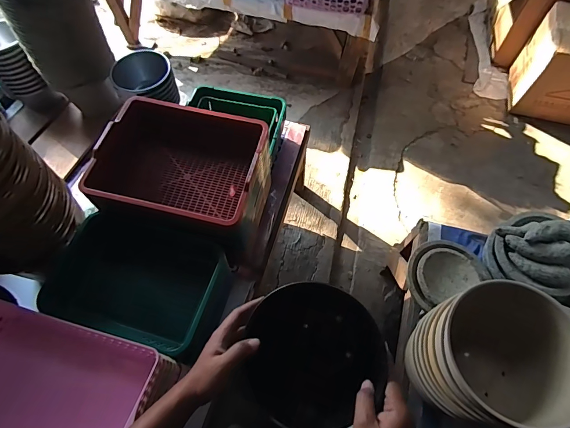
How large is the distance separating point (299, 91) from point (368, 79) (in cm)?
40.8

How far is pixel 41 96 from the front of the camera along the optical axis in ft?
4.354

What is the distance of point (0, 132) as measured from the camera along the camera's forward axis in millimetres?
610

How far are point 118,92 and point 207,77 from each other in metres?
0.986

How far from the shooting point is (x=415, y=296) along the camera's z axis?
96.9 centimetres

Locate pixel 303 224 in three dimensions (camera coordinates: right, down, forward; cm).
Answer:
(8.6, 5.0, 162.2)

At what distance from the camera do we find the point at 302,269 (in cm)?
151.5

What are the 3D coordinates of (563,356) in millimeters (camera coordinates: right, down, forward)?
(509, 260, 642)

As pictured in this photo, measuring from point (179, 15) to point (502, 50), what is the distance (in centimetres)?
193.3

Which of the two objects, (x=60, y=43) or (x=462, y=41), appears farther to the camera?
(x=462, y=41)

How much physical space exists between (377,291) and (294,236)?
0.428 m

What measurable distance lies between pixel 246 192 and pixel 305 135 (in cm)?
61.7

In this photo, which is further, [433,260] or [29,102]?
[29,102]

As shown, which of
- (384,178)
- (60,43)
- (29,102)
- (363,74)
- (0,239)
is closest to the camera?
(0,239)

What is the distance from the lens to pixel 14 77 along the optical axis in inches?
49.13

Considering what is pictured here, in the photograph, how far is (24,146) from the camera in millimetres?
691

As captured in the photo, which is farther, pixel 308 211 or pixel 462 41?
pixel 462 41

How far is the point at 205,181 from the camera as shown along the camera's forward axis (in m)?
0.920

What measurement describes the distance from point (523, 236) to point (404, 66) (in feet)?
4.848

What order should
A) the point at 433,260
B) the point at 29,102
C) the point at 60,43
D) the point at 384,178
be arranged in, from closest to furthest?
the point at 433,260 < the point at 60,43 < the point at 29,102 < the point at 384,178

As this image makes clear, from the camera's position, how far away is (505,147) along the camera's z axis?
1776 mm

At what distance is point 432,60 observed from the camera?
2063 mm

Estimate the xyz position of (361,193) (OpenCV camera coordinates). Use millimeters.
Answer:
(376, -101, 1721)
